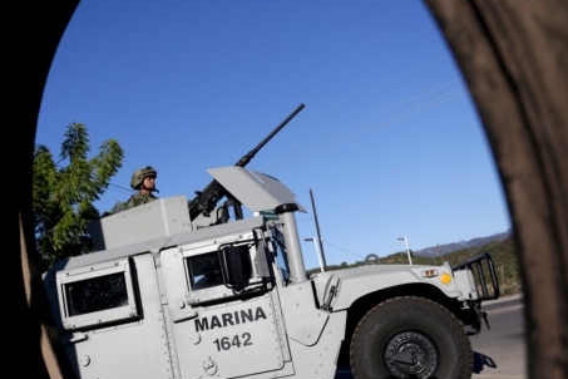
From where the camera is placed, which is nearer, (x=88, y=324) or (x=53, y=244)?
(x=88, y=324)

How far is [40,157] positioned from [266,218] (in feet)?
23.4

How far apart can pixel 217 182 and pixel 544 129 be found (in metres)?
7.38

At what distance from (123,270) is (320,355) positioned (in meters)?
2.35

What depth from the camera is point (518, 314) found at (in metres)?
12.7

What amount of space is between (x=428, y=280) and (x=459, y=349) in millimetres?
831

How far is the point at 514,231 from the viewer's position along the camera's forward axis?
72 cm

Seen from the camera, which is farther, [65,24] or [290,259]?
[290,259]

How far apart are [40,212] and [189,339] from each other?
20.3ft

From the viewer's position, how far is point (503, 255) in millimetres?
35813

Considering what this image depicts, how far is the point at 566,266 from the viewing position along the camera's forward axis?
683 mm

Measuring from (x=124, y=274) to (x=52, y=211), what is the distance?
18.2 ft

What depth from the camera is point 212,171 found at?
25.4 feet

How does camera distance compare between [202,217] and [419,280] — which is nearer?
[419,280]

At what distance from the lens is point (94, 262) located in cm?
680

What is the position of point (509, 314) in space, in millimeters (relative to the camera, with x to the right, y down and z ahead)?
(4848, 2695, 13204)

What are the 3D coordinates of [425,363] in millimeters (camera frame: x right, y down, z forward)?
(1415, 1743, 6076)

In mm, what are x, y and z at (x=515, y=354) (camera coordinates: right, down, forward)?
(3058, 2185, 8091)

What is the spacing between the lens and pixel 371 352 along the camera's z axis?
6115mm

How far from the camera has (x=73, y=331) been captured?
6670 mm

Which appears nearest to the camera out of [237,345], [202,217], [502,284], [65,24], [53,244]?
[65,24]

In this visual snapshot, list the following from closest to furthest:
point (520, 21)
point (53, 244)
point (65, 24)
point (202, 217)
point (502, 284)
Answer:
point (520, 21)
point (65, 24)
point (202, 217)
point (53, 244)
point (502, 284)

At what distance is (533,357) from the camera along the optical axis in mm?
712
